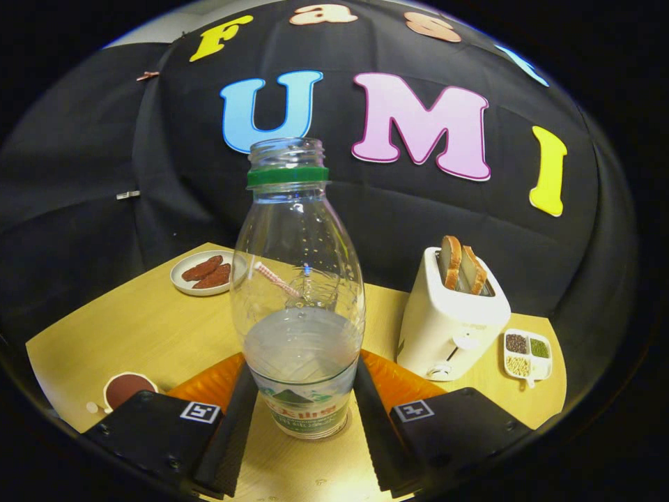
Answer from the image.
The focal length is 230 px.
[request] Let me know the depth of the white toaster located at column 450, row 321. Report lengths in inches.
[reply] Around 8.3 in.
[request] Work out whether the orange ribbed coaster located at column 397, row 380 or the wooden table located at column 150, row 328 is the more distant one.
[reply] It would be the wooden table.
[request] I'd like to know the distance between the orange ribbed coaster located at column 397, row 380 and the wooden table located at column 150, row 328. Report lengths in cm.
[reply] It comes to 44.7 cm.
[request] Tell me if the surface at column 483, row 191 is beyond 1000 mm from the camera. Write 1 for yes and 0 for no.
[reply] 0
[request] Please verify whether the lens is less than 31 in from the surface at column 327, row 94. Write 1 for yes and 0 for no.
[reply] 1
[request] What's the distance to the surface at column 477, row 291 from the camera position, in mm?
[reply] It's about 247 mm away.
